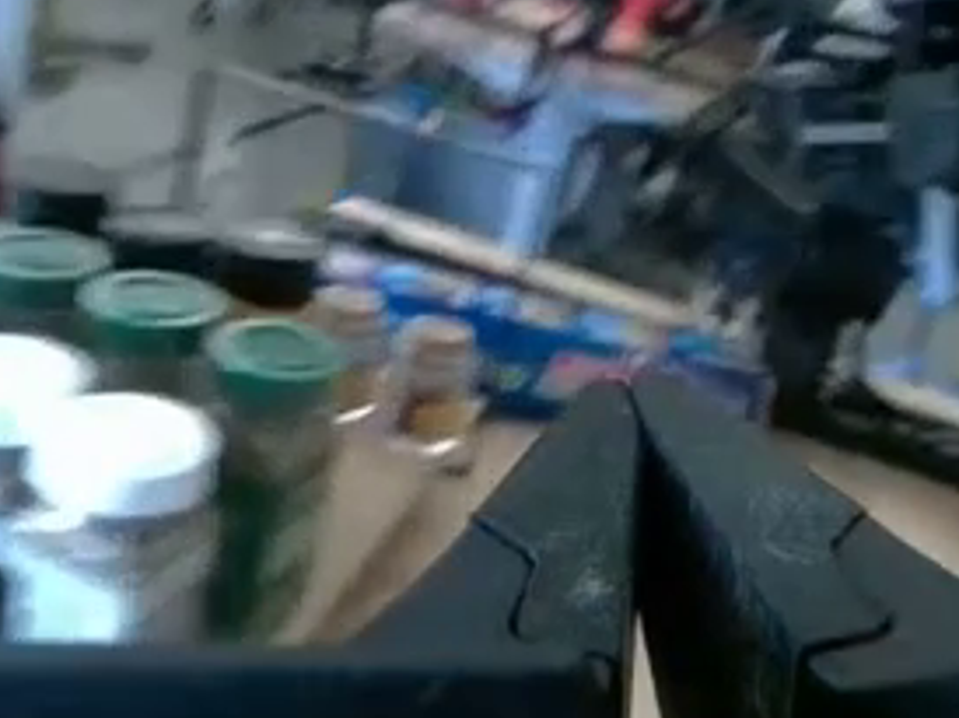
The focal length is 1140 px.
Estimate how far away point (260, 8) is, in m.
4.11
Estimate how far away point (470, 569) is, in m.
0.07
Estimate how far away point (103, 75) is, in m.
3.42
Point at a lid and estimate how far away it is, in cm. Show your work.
Pixel: (127, 446)
Edges: (33, 455), (218, 455)
Span in pixels = 218 - 33 = 185 px
Physical span ≈ 4.3 cm
Distance from the camera = focal length * physical span / span in pixels = 1140 * 4.3 / 185 = 26.5 cm
